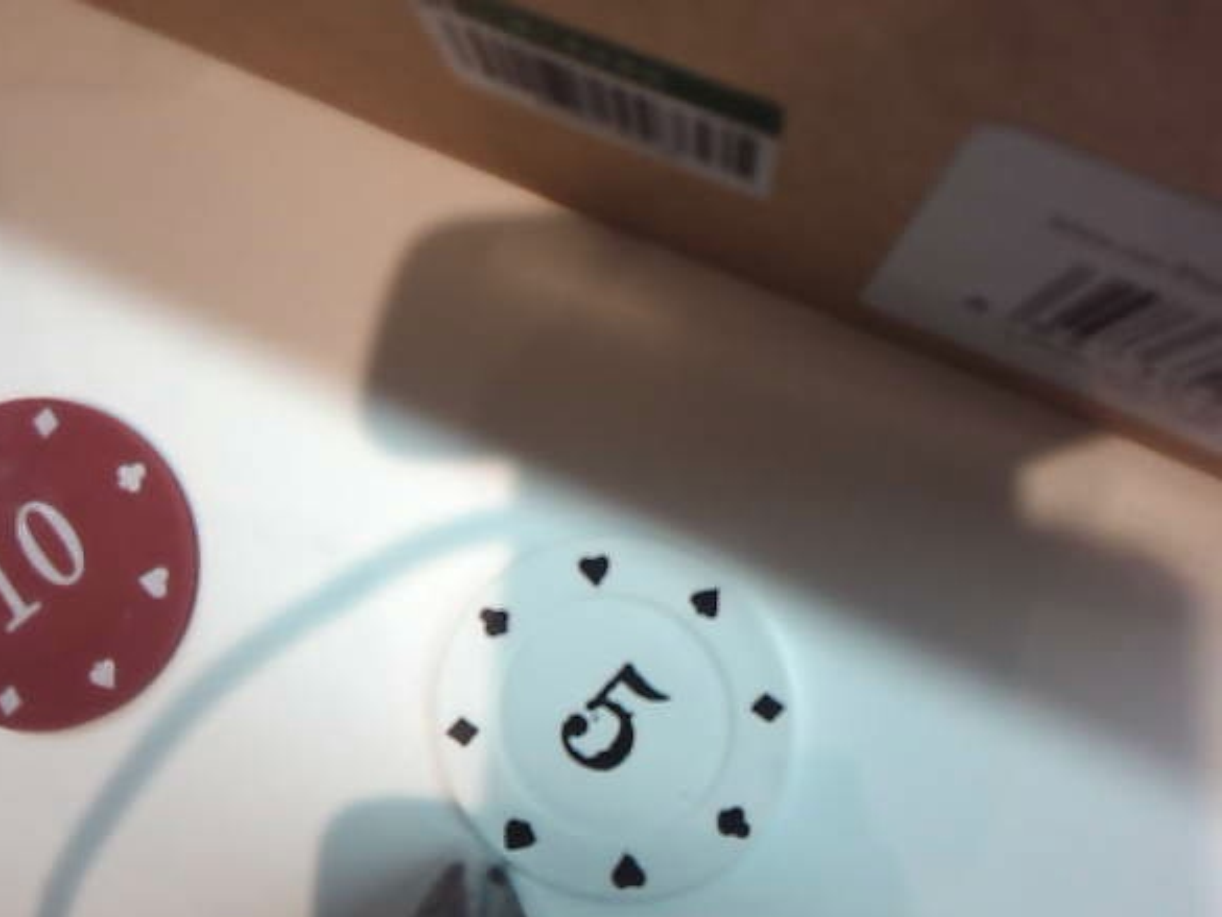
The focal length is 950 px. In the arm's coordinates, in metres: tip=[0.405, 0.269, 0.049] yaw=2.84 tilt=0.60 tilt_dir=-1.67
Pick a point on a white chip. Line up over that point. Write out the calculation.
White chip: at (617, 719)
Where the gripper would land: (498, 836)
Error right in the image ≈ 0.014 m
Error up in the image ≈ 0.014 m
Image right, in the arm's axes = (cos(yaw), sin(yaw)) = (cos(2.84), sin(2.84)) = (-0.955, 0.297)
Image up, in the arm's axes = (-sin(yaw), cos(yaw)) = (-0.297, -0.955)
Move = error right × image right + error up × image up = 0.014 × (-0.955, 0.297) + 0.014 × (-0.297, -0.955) = (-0.018, -0.009) m
Target = tip + move = (0.405, 0.269) + (-0.018, -0.009) = (0.387, 0.260) m
Distance to move = √((-0.018)² + (-0.009)²) = 0.02012 m
Lined up already (within 0.02 m)? 0.02012 ≥ 0.02, so no
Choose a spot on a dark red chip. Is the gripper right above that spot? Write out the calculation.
Dark red chip: at (42, 560)
Where the gripper would land: (498, 836)
Error right in the image ≈ -0.054 m
Error up in the image ≈ 0.029 m
Image right, in the arm's axes = (cos(yaw), sin(yaw)) = (cos(2.84), sin(2.84)) = (-0.955, 0.297)
Image up, in the arm's axes = (-sin(yaw), cos(yaw)) = (-0.297, -0.955)
Move = error right × image right + error up × image up = -0.054 × (-0.955, 0.297) + 0.029 × (-0.297, -0.955) = (0.043, -0.044) m
Target = tip + move = (0.405, 0.269) + (0.043, -0.044) = (0.448, 0.225) m
Distance to move = √(0.043² + (-0.044)²) = 0.062 m
Lined up (within 0.02 m)? 0.062 ≥ 0.02, so no
